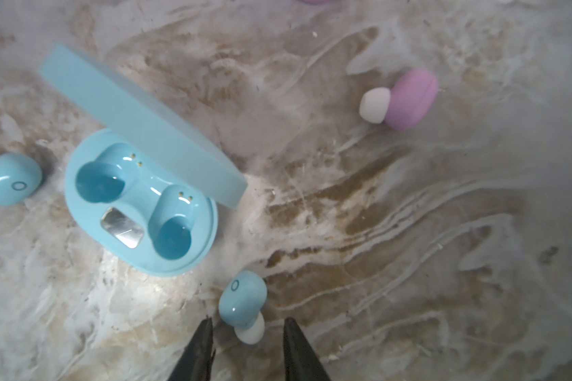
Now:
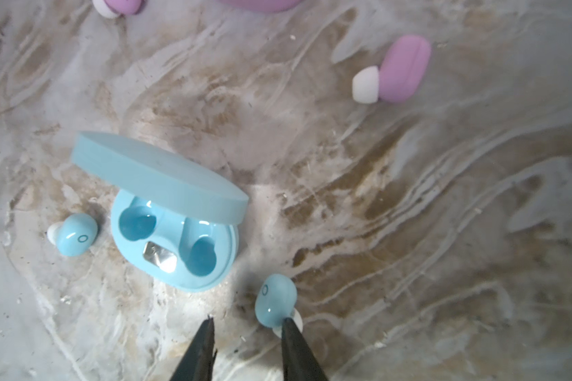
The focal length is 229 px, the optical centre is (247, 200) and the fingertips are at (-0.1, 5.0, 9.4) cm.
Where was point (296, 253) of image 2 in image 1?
[273, 254]
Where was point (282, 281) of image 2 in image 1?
[254, 279]
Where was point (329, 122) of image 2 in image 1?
[331, 130]
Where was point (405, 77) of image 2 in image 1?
[412, 108]
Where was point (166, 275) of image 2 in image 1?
[125, 250]
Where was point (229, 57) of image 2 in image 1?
[246, 31]
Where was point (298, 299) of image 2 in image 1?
[266, 301]
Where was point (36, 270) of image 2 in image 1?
out of view
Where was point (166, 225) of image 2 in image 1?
[138, 193]
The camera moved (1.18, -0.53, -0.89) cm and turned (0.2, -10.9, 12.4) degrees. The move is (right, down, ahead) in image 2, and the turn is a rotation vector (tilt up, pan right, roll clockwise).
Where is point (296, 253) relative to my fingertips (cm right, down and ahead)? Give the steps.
Same point in image 1: (273, 254)
Lens distortion: small
Without the rotation = (273, 254) rotated by (-0.2, 10.9, -12.4) degrees = (330, 245)
Shift in x = 330 - 296 = 34 px
Pixels from centre = 330 - 247 = 83 px
Depth = (focal length * move right - pixels from centre * move ahead) / shift = (229 * 1.18 - 83 * (-0.89)) / 34 = (270.22 - (-73.87)) / 34 = 344.09 / 34 = 10.1 cm
Right of the camera = (x - centre x) * depth / focal length = (296 - 247) * 10.1 / 229 = 2.2 cm
Down from the camera = (y - centre y) * depth / focal length = (253 - 200) * 10.1 / 229 = 2.3 cm
From the fingertips = (right, down, depth) - fingertips = (2.2, 2.3, 10.1) - (-0.1, 5.0, 9.4) = (2.3, -2.7, 0.7) cm
Between the fingers? no
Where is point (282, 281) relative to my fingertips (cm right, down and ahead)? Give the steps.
Same point in image 1: (254, 279)
Lens distortion: small
Without the rotation = (254, 279) rotated by (-0.2, 10.9, -12.4) degrees = (316, 274)
Shift in x = 316 - 282 = 34 px
Pixels from centre = 316 - 247 = 69 px
Depth = (focal length * move right - pixels from centre * move ahead) / shift = (229 * 1.18 - 69 * (-0.89)) / 34 = (270.22 - (-61.41)) / 34 = 331.63 / 34 = 9.8 cm
Right of the camera: about 1.5 cm
Down from the camera: about 3.2 cm
From the fingertips = (right, down, depth) - fingertips = (1.5, 3.2, 9.8) - (-0.1, 5.0, 9.4) = (1.6, -1.8, 0.4) cm
Between the fingers? maybe
